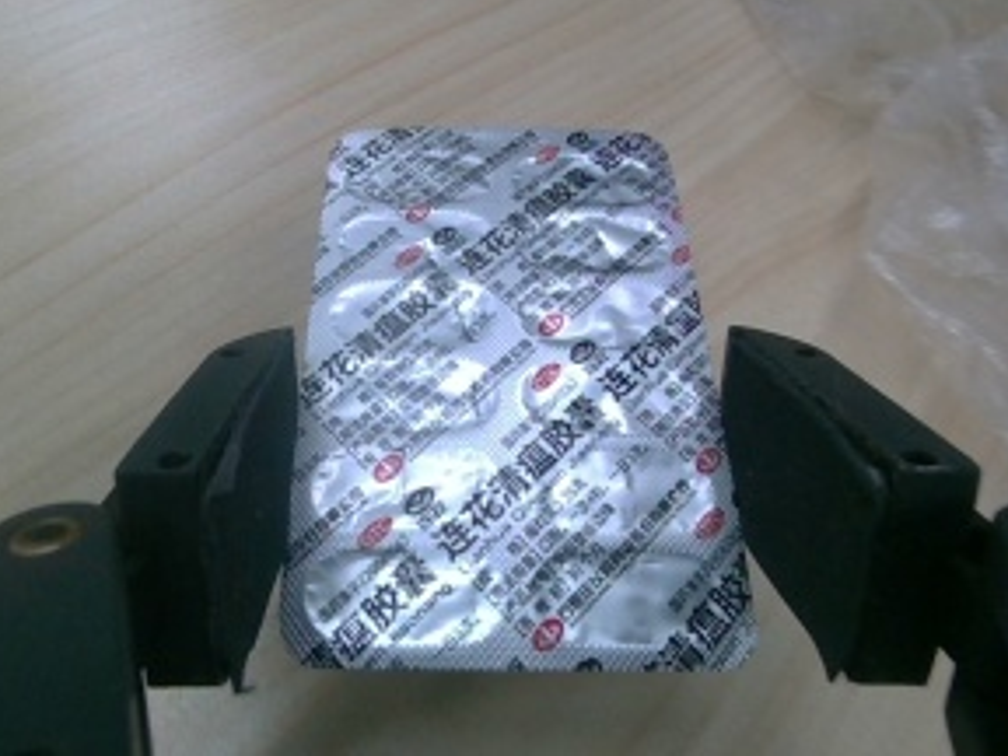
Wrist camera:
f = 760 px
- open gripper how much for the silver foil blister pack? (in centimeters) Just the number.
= 5.4
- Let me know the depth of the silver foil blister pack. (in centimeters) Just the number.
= 9.1
